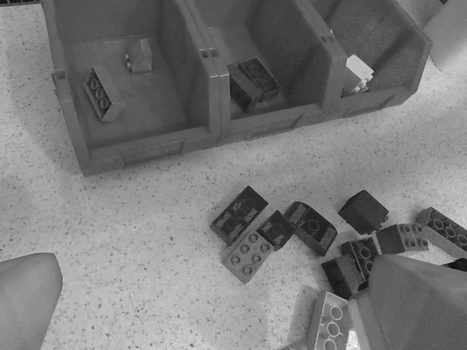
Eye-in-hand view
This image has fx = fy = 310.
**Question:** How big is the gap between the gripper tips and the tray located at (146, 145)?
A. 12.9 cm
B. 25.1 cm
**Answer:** B

